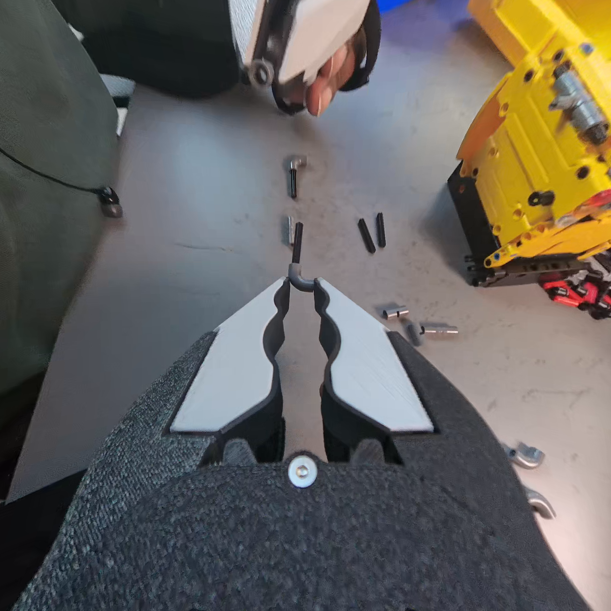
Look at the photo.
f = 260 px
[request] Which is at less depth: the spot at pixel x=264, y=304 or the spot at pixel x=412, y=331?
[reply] spot at pixel x=264, y=304
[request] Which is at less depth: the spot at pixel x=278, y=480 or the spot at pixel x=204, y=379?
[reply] spot at pixel x=278, y=480
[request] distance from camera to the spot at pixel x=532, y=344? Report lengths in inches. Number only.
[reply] 7.3
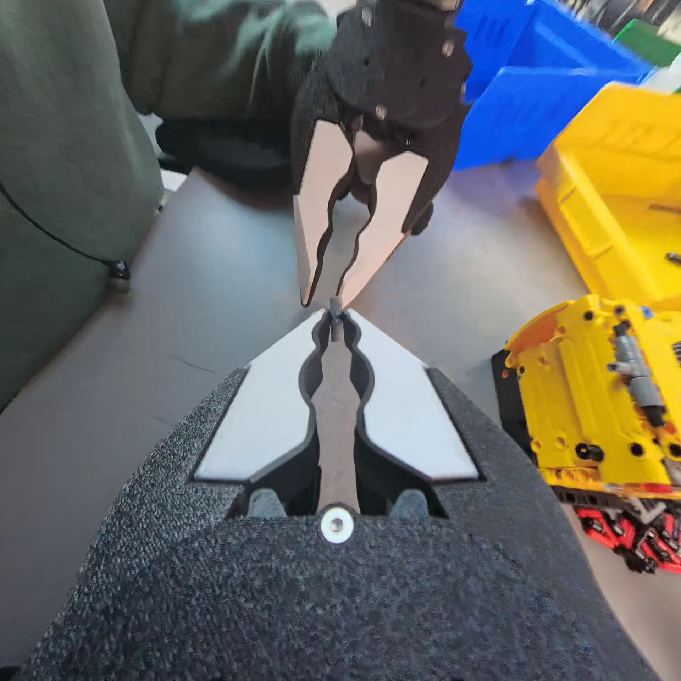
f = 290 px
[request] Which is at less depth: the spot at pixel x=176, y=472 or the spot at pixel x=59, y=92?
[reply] spot at pixel x=176, y=472
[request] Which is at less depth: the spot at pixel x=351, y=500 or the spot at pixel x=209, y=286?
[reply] spot at pixel x=351, y=500
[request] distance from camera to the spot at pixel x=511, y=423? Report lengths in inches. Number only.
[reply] 8.0
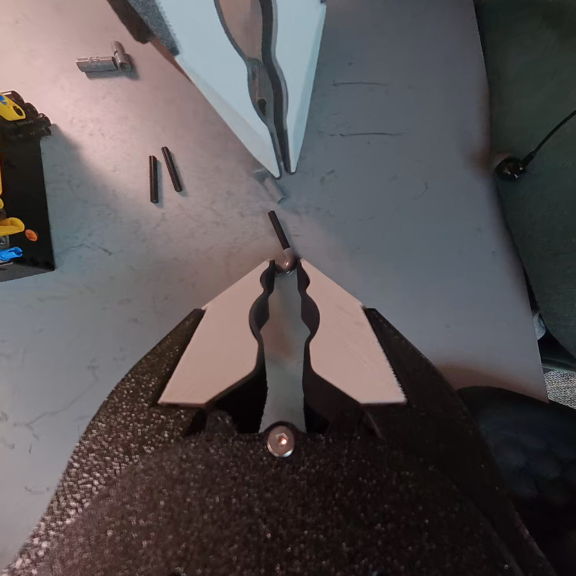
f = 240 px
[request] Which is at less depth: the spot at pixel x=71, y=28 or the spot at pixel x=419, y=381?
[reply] spot at pixel x=419, y=381
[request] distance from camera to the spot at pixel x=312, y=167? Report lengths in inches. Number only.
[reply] 6.4
